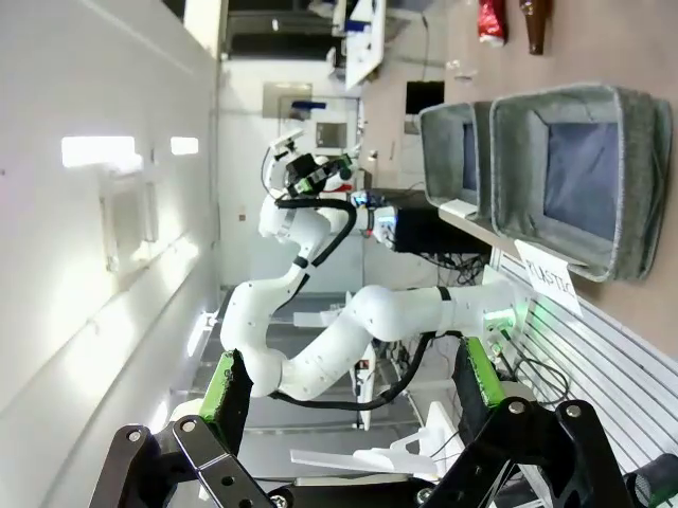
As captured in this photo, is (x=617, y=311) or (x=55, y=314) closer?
(x=617, y=311)

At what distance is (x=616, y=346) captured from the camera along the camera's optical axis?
0.551 metres

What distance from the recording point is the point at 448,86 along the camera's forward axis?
3.115ft

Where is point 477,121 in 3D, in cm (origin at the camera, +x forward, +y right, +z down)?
(60.9, 23.8, -24.3)

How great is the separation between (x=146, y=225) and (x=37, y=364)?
1798 millimetres

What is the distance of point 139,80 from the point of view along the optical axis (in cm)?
275.0

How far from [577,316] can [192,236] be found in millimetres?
4481

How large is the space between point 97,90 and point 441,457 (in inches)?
112.76

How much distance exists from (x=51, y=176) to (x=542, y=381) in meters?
2.441

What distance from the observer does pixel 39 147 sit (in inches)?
62.41

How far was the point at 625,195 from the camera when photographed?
12.35 inches

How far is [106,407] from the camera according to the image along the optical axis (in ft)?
7.596

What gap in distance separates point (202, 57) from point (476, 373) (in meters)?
5.431

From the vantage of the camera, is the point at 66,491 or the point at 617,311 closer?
the point at 617,311

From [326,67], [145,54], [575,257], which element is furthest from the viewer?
[326,67]

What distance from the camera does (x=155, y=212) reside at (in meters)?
3.352

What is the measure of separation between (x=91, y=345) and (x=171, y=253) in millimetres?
1740

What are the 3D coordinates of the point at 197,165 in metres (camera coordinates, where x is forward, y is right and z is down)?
(4.627, -1.817, -1.232)

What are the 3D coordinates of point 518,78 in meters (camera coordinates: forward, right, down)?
(0.622, 0.340, -0.347)

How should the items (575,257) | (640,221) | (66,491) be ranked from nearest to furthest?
(640,221) → (575,257) → (66,491)

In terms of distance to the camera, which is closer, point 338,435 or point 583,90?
point 583,90

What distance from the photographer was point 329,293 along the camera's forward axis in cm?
602.0

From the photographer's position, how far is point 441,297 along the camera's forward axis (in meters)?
0.929
